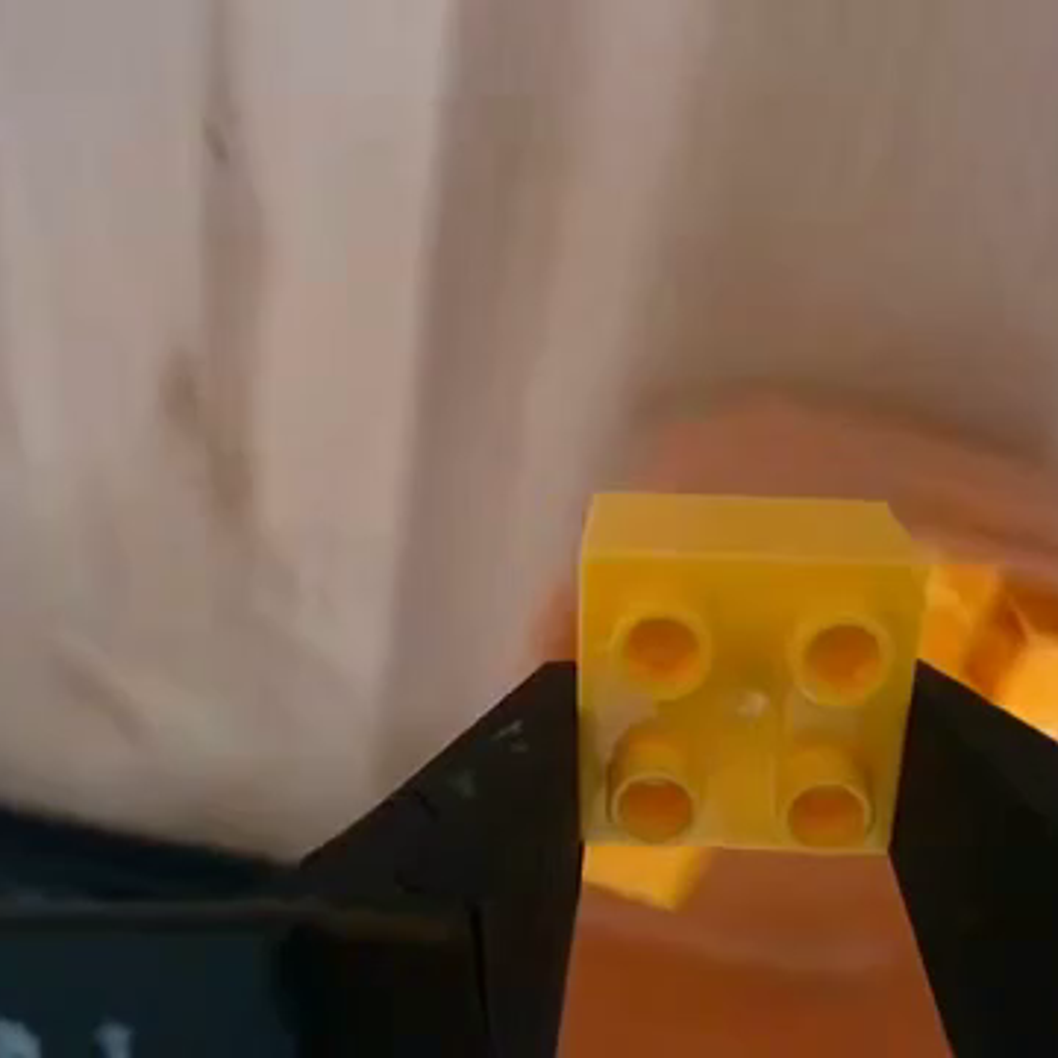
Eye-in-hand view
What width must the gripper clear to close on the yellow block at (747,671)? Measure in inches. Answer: 1.2 inches
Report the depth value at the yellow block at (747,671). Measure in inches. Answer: 3.5 inches
